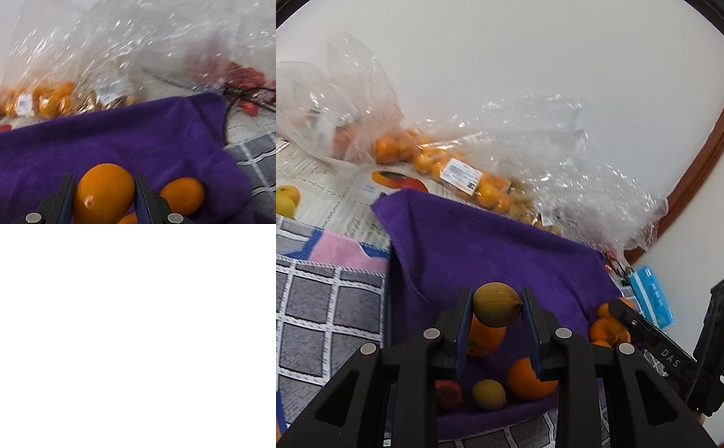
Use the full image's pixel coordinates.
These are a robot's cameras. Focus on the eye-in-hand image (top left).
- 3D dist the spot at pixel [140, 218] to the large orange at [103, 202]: 0.021 m.
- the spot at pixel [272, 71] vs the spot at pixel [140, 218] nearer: The spot at pixel [140, 218].
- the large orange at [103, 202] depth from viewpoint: 0.094 m.
